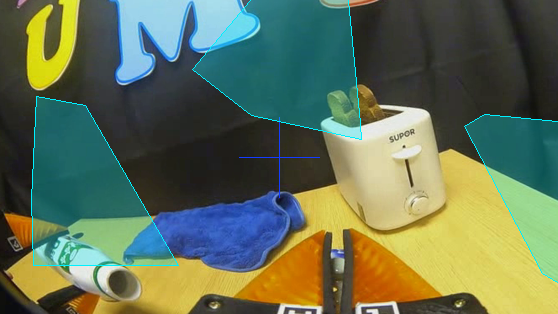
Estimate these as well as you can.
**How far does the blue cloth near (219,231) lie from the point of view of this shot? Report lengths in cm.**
44.3 cm

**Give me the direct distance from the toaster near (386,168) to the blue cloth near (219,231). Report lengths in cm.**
30.1 cm

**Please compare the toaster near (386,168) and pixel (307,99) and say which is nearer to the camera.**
the toaster near (386,168)

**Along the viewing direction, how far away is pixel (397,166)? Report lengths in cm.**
30.5 cm

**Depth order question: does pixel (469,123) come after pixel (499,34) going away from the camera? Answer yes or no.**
yes

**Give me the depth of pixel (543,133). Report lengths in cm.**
35.1 cm

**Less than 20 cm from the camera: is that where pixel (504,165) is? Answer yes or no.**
no

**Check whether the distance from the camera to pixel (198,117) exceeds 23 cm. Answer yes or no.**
yes

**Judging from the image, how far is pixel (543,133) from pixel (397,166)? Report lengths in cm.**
40.3 cm

